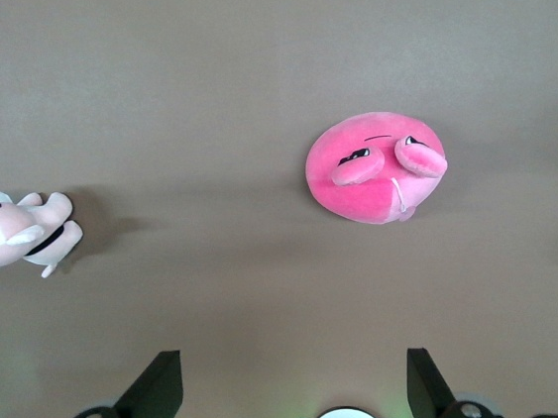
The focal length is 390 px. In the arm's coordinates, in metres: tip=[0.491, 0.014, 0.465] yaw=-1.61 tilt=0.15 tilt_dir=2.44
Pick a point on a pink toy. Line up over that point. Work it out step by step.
Pink toy: at (375, 167)
Going straight down, the gripper lands at: (333, 198)
Gap right in the image ≈ 0.049 m
Gap up in the image ≈ 0.050 m
Image right, in the arm's axes = (cos(yaw), sin(yaw)) = (cos(-1.61), sin(-1.61)) = (-0.039, -0.999)
Image up, in the arm's axes = (-sin(yaw), cos(yaw)) = (0.999, -0.039)
Move = gap right * image right + gap up * image up = 0.049 * (-0.039, -0.999) + 0.050 * (0.999, -0.039) = (0.048, -0.051) m
Goal = tip + move = (0.491, 0.014) + (0.048, -0.051) = (0.539, -0.037) m
Distance to move = sqrt(0.048^2 + (-0.051)^2) = 0.070 m
Lined up before moving (within 0.02 m)? 0.070 >= 0.02, so no
